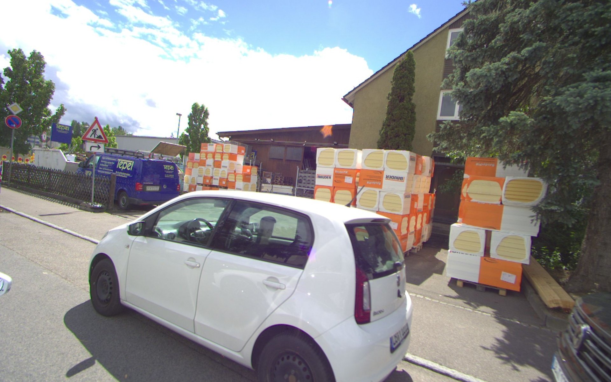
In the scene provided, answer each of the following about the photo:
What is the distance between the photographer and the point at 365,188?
7914 mm

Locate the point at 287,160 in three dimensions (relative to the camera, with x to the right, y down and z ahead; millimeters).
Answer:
(-1511, -2854, 23926)

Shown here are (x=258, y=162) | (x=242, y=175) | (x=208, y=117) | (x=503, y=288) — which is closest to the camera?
(x=503, y=288)

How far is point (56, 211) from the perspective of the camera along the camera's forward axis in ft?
31.6

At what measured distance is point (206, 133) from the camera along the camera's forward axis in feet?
127

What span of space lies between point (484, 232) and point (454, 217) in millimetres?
8556

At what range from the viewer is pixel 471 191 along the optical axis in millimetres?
6084

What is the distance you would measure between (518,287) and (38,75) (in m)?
33.7

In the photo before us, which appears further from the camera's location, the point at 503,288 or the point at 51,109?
the point at 51,109

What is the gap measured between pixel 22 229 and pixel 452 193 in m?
12.3

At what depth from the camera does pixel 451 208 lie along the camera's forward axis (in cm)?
1384

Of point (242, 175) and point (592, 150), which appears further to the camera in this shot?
point (242, 175)

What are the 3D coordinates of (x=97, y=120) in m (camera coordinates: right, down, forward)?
(-6.93, -2.51, 10.41)

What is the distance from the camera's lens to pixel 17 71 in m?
23.7

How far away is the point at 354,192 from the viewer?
805cm

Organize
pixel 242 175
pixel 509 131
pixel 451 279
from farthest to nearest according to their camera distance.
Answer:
pixel 242 175
pixel 451 279
pixel 509 131

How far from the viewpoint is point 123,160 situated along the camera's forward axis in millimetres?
11800

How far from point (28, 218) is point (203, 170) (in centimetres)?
1130

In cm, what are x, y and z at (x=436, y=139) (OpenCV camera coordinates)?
(286, -128, 693)

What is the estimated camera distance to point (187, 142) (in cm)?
3747

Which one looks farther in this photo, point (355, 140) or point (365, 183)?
point (355, 140)

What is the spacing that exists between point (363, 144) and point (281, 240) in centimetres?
1264

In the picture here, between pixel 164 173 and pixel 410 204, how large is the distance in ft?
29.6
